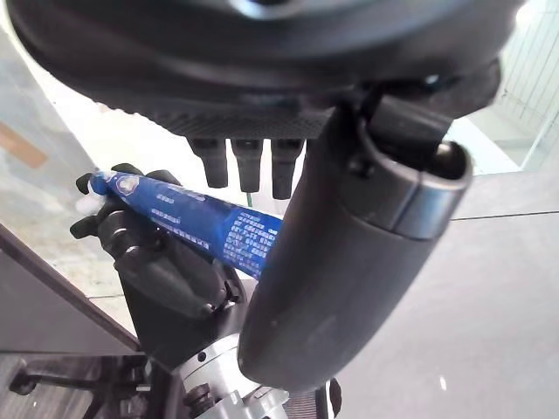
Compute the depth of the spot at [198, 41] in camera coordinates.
3.8cm

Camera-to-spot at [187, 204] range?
14.7cm

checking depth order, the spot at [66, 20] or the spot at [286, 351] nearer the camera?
the spot at [66, 20]

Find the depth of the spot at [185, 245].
18.2cm

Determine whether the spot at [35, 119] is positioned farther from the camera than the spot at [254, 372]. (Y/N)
Y

